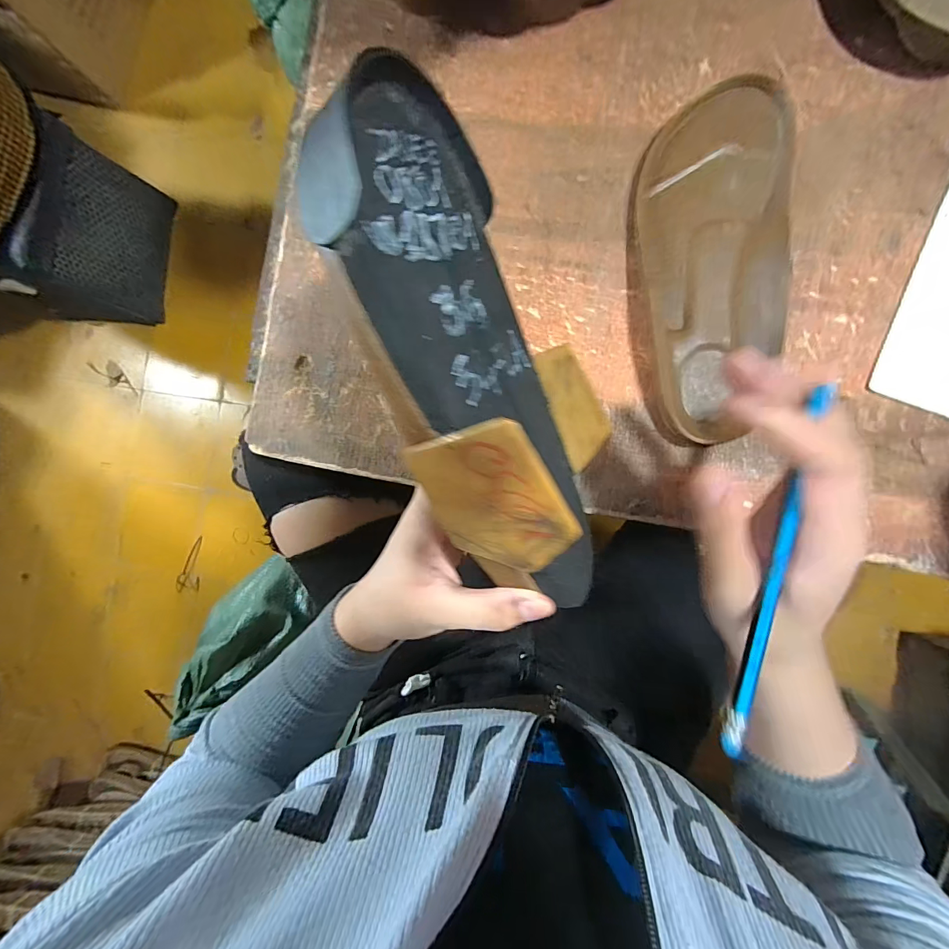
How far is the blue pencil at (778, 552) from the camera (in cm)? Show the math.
Opposite edges: (825, 382), (726, 755)
True span parallel to the image plane ≈ 16.4 cm
Apparent span = √((825 − 726)² + (755 − 382)²) = 386 px
Focal length ≈ 410 px
Distance = focal length × true span ÷ apparent span = 410 × 16.4 ÷ 386 = 17.4 cm
